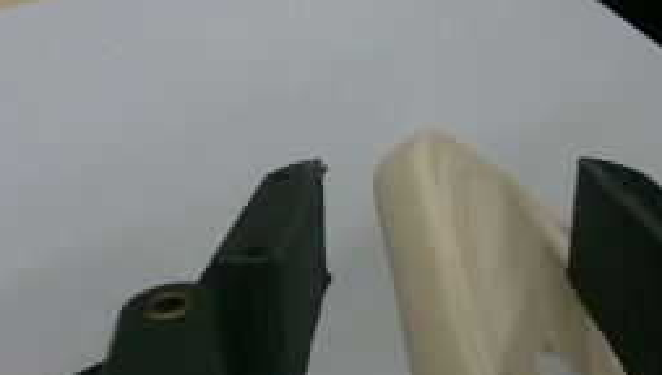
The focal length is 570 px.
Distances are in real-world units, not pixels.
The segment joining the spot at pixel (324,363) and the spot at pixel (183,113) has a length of 6 in.
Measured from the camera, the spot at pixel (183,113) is 12 in away.
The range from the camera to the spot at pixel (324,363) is 9 in.
